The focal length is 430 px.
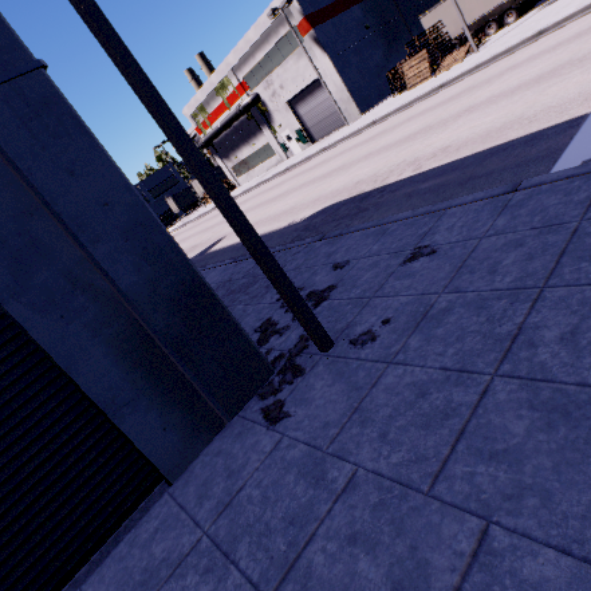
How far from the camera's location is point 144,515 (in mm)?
5513

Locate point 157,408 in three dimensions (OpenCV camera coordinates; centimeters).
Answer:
(-179, 144, 560)

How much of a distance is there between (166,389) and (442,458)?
3589mm

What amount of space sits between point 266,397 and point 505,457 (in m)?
3.34

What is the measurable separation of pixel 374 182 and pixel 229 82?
112 feet

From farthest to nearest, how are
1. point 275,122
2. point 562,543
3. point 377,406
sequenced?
1. point 275,122
2. point 377,406
3. point 562,543

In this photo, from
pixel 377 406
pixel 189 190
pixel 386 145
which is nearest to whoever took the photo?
pixel 377 406

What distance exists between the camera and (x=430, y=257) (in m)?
6.48

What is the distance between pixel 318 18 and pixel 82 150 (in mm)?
33949

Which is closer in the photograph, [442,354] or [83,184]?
[442,354]

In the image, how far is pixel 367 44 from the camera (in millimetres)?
35073

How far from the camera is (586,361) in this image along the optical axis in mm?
3472

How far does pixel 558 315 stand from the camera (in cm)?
404

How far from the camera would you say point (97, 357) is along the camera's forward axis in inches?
205

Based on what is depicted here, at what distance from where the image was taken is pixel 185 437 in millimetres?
5791

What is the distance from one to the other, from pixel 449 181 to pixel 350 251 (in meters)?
3.01

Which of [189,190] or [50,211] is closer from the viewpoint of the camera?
[50,211]

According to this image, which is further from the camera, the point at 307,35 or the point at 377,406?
the point at 307,35

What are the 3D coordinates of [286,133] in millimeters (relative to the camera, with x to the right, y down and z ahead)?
(-941, -15985, 41215)

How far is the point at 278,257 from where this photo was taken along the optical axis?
1183cm

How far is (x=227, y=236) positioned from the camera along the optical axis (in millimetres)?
23375

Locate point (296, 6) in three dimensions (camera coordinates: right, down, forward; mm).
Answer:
(89, -21804, 31091)

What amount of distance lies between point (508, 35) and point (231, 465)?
1047 inches
